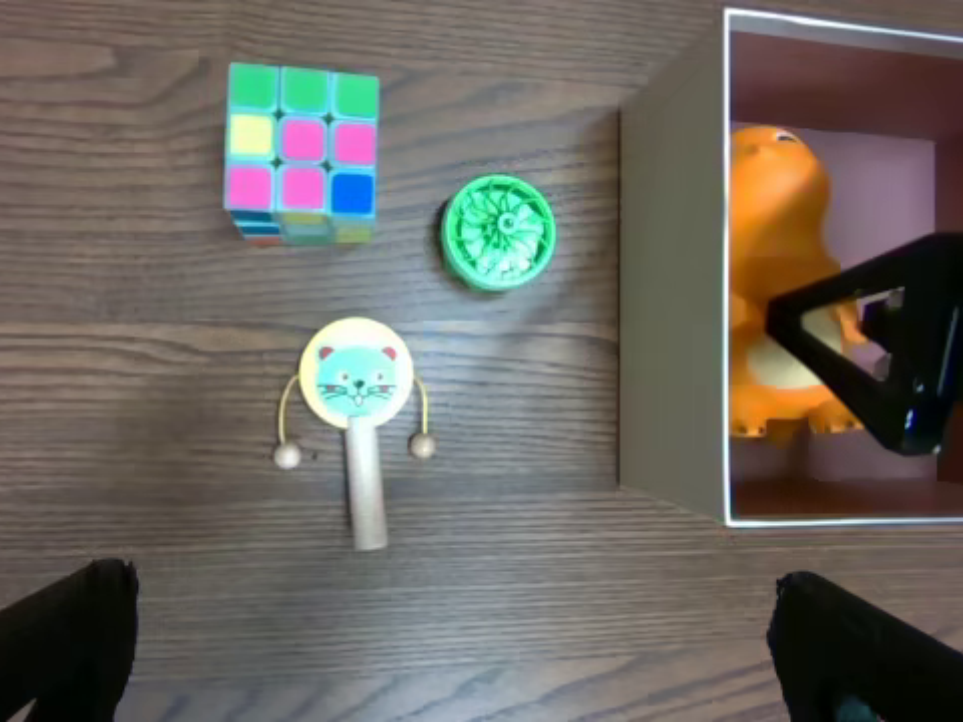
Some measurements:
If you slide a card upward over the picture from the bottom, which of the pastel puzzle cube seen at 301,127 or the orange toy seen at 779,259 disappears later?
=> the pastel puzzle cube
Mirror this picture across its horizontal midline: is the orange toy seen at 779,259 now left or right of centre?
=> right
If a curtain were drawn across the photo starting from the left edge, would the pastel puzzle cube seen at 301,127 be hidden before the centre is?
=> yes
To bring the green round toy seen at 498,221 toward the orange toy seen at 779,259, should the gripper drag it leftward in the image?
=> no
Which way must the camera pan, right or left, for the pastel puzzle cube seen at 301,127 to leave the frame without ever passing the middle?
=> right
